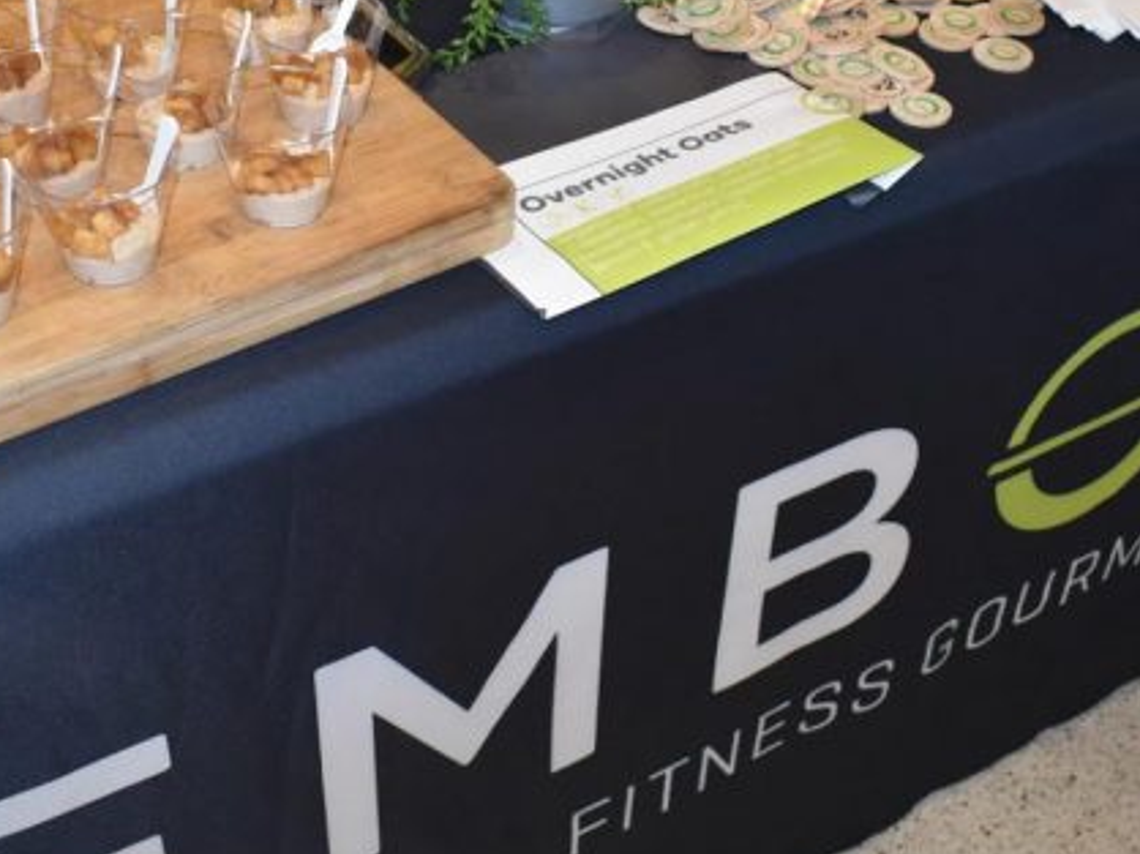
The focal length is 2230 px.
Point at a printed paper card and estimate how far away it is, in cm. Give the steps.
Location: (680, 189)
Edge pixels: (489, 260), (876, 129)
Apparent span = sqrt((876 - 489)**2 + (260 - 129)**2) = 409 px
True span ~ 22.8 cm
Distance = focal length * true span / apparent span = 2230 * 22.8 / 409 = 124.3 cm
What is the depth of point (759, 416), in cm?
130.3
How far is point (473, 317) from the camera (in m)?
1.172
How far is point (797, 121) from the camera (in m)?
1.293
